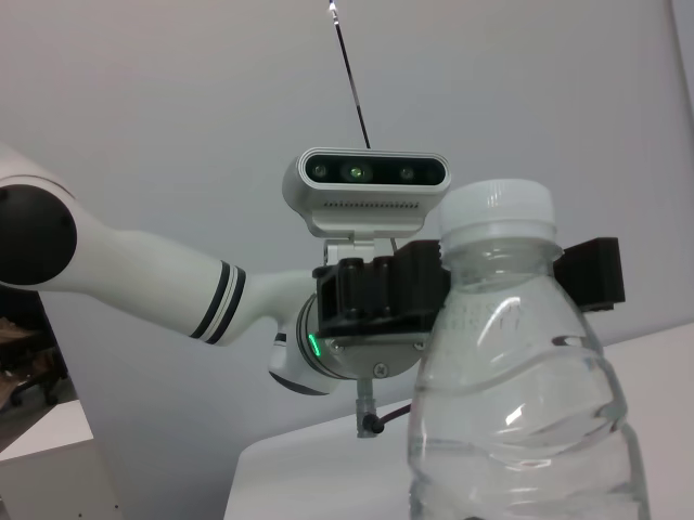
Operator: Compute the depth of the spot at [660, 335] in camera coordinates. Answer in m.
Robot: Its depth is about 0.779 m.
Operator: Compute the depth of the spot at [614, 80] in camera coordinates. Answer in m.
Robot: Its depth is about 0.734 m.
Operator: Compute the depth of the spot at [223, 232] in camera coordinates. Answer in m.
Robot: Its depth is about 0.732 m.
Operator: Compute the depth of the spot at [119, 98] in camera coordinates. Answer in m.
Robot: Its depth is about 0.695 m.
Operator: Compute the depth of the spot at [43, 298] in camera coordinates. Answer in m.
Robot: Its depth is about 0.727 m.
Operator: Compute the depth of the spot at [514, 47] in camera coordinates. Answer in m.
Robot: Its depth is about 0.721 m.
